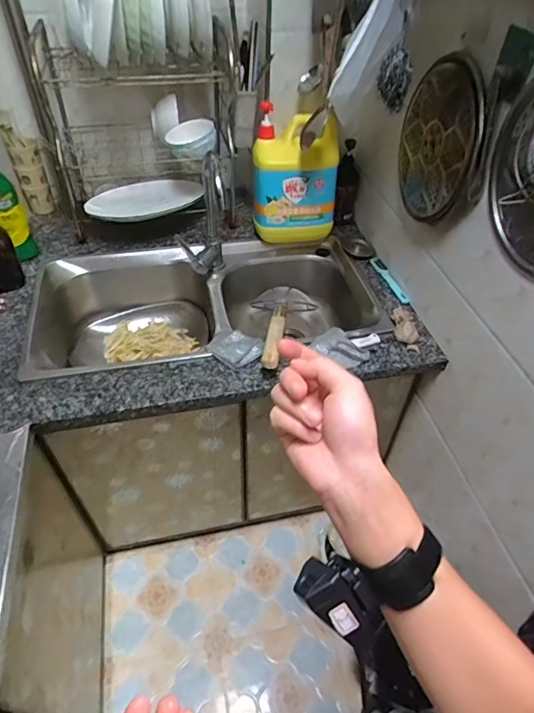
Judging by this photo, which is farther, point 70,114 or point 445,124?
point 70,114

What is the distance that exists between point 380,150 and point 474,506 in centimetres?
84.3

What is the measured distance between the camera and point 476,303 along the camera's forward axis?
830 millimetres

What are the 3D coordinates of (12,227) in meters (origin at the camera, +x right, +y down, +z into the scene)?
(-0.595, -0.300, 1.082)

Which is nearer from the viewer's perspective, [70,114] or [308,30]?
[308,30]

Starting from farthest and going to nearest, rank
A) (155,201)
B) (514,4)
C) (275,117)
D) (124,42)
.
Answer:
(155,201), (275,117), (124,42), (514,4)

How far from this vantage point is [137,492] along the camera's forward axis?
1.156m

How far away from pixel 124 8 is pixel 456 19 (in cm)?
61.2

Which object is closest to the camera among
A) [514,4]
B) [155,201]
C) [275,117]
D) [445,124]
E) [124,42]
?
[514,4]

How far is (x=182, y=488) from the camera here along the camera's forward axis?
1.170 metres

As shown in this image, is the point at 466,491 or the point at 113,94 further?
the point at 113,94

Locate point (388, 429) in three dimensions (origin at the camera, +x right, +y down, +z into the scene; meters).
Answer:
(0.303, 0.182, 1.156)

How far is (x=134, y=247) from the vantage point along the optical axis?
3.985 feet

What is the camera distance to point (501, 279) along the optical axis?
74.7 centimetres

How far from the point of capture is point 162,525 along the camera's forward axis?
1.322m

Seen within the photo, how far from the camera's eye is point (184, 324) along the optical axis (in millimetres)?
1274

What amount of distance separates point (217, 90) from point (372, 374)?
2.805 ft

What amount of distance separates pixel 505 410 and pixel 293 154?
709 millimetres

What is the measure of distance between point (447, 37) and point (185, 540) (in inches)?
55.35

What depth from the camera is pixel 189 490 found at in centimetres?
117.8

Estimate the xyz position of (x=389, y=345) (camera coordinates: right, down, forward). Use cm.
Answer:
(26.0, -2.4, 98.0)

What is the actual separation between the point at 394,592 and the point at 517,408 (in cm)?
59.1

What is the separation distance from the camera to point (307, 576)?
32.5 cm
